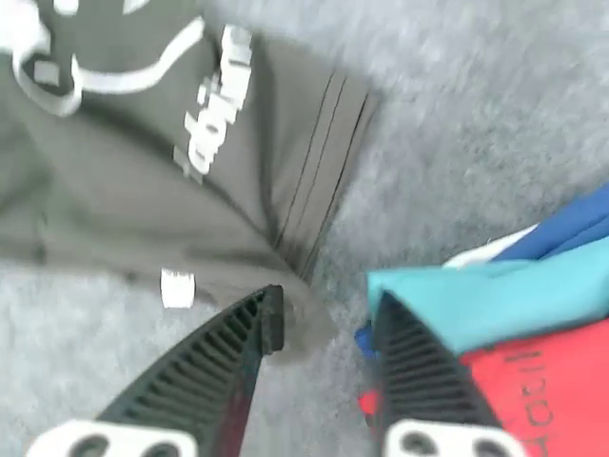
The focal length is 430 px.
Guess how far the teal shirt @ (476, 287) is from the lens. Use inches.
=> About 7.8in.
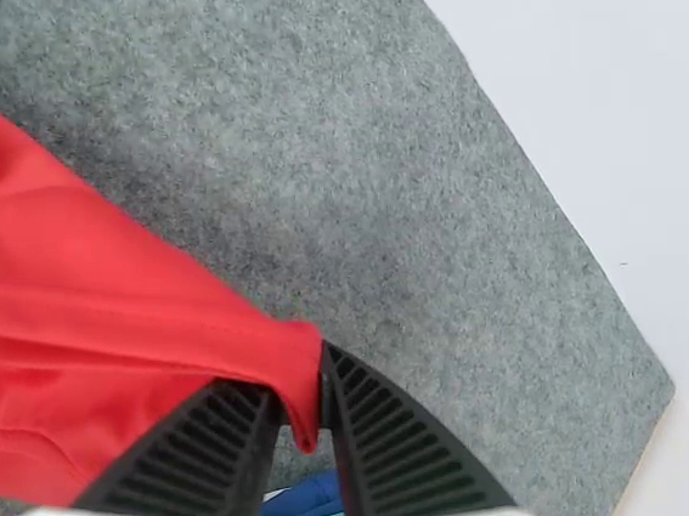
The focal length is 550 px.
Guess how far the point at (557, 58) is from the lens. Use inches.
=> About 13.4in.
